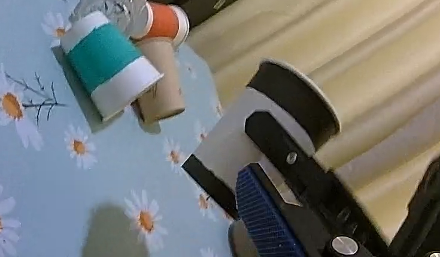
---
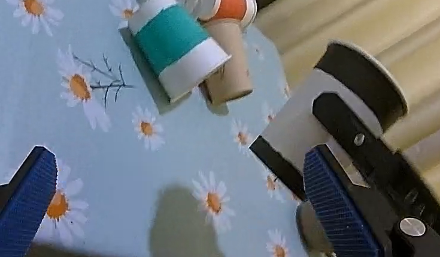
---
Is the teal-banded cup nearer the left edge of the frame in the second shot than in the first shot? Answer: no
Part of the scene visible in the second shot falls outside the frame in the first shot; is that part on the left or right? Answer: left
